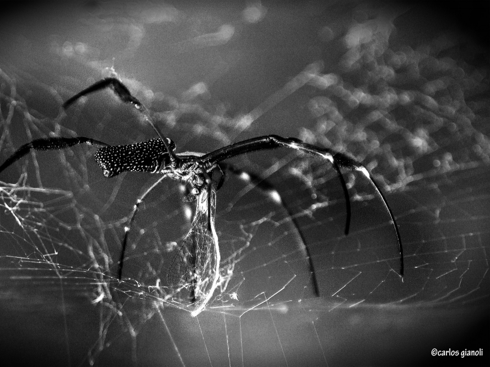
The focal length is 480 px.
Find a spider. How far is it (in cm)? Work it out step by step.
Position in the image: (198, 183)
Opposite edges: (26, 143), (400, 242)
Size in pixels = √((400 - 26)² + (242 - 143)²) = 387 px
Actual size ≈ 9.0 cm
Depth = focal length · actual size / size in pixels = 480 · 9.0 / 387 = 11.2 cm
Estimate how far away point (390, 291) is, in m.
0.16
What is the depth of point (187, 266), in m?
0.12
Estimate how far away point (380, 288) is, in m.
0.16
